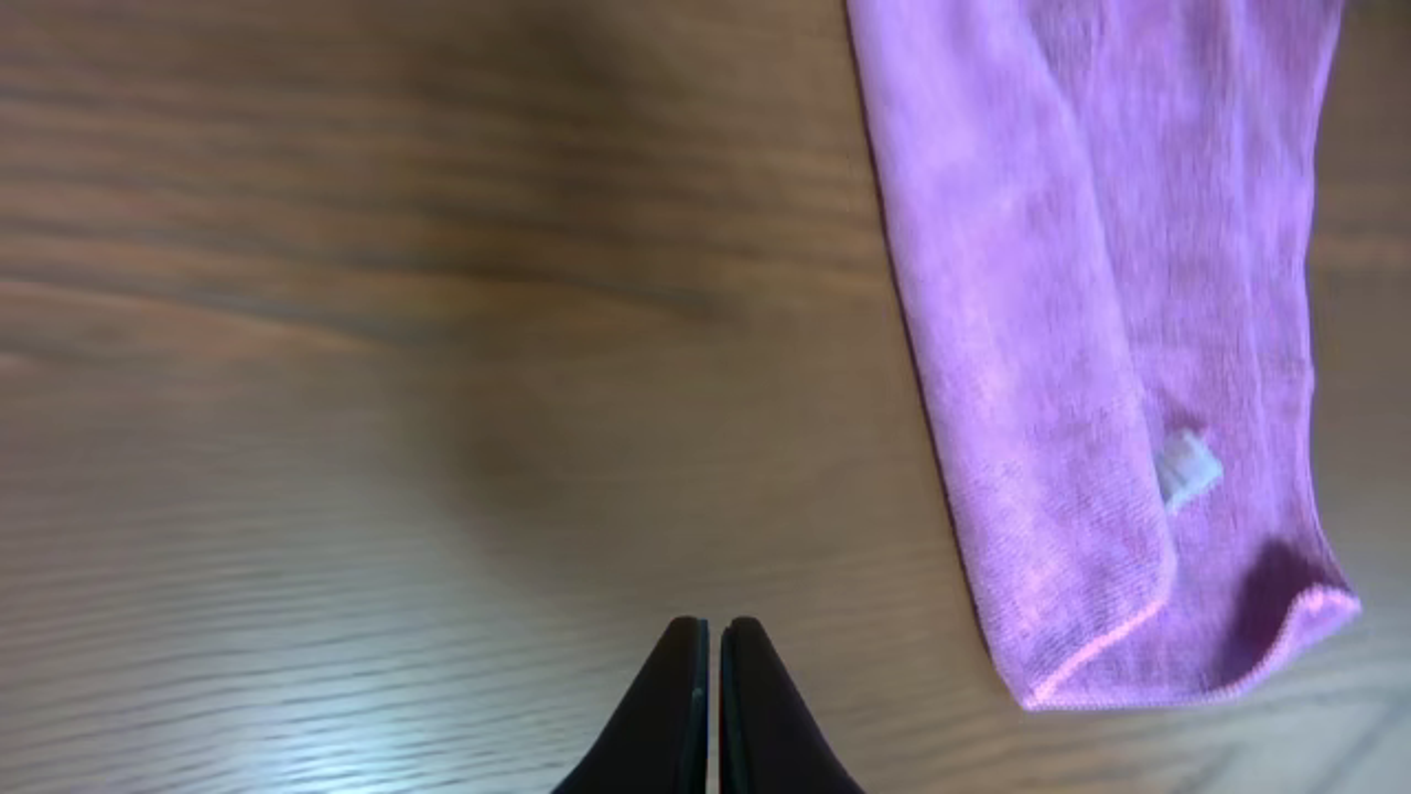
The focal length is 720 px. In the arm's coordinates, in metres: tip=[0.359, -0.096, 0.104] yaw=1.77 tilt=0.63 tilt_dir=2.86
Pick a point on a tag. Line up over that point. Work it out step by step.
Tag: at (1193, 466)
Going straight down, the gripper lands at: (579, 550)
Gap right in the picture ≈ 0.231 m
Gap up in the picture ≈ 0.027 m
Picture right, in the arm's axes = (cos(yaw), sin(yaw)) = (cos(1.77), sin(1.77)) = (-0.198, 0.980)
Picture up, in the arm's axes = (-sin(yaw), cos(yaw)) = (-0.980, -0.198)
Move = gap right × picture right + gap up × picture up = 0.231 × (-0.198, 0.980) + 0.027 × (-0.980, -0.198) = (-0.072, 0.221) m
Goal = tip + move = (0.359, -0.096) + (-0.072, 0.221) = (0.287, 0.125) m
Distance to move = √((-0.072)² + 0.221²) = 0.232 m
Lined up before moving (within 0.02 m)? 0.232 ≥ 0.02, so no
